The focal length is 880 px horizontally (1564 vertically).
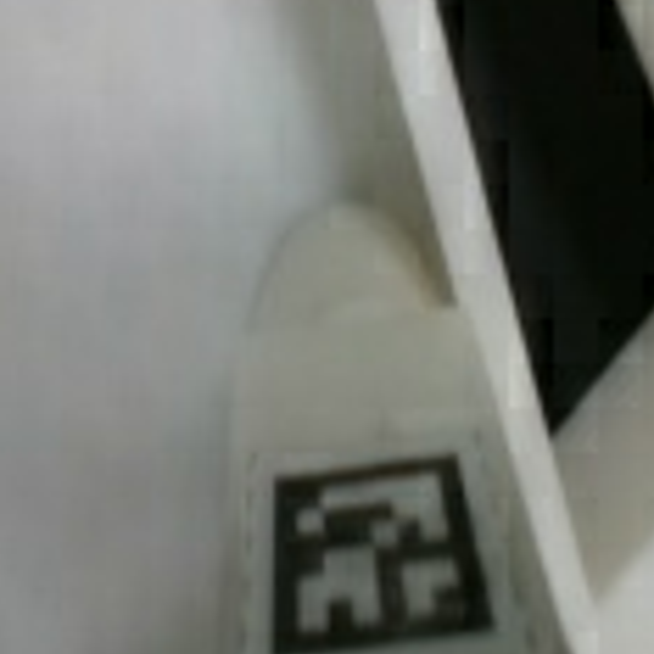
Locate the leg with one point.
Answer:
(388,578)

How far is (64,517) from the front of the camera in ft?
0.429

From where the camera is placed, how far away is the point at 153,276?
0.405 ft

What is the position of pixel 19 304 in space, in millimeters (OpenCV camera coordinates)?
(-43, -2, 124)

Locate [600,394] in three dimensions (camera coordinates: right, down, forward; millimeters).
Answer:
(44, 6, 142)

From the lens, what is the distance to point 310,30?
5.31 inches

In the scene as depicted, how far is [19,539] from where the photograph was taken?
132 millimetres

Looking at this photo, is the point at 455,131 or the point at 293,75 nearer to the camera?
the point at 455,131

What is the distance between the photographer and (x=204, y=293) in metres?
0.126

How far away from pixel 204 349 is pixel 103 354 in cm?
1.4

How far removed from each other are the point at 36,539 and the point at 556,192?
85 mm

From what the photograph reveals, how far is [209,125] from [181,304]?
17 mm

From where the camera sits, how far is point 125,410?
127mm

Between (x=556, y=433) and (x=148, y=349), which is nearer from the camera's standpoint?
(x=148, y=349)

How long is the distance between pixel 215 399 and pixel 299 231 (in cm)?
2.1

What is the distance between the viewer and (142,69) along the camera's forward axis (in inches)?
4.68

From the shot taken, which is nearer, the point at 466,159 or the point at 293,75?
the point at 466,159

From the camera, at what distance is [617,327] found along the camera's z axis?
14.4cm
